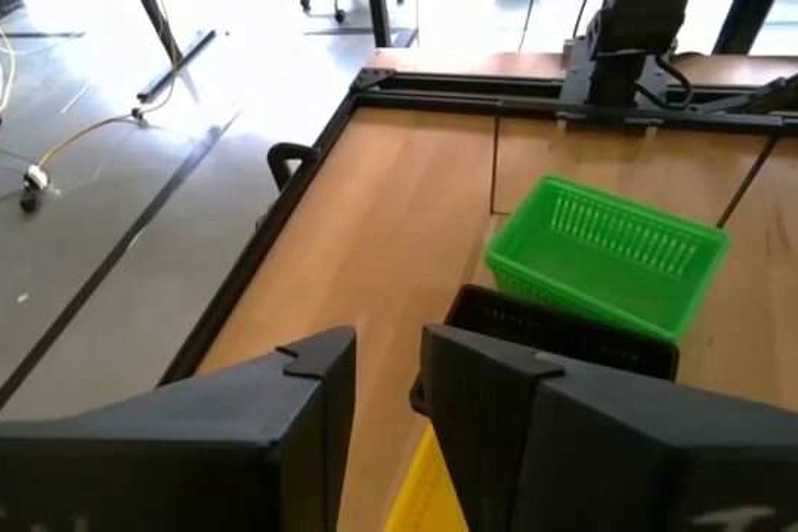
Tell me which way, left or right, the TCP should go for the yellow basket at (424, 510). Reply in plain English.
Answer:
In this image, the yellow basket at (424, 510) sits on the gripper's right.
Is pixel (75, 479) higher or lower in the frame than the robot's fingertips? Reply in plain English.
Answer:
In the frame, pixel (75, 479) appears lower than the robot's fingertips.
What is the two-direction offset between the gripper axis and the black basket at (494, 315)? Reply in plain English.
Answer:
The in-plane displacement from the gripper axis to the black basket at (494, 315) amounts to 4.5 inches to the right and 4.5 inches down.
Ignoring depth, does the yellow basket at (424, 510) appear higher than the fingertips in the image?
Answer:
No.
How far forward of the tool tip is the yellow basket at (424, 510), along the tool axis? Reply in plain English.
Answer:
Depth-wise, along the approach, the yellow basket at (424, 510) lies in front of the fingers by 6.1 inches.
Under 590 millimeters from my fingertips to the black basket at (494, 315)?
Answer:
Yes
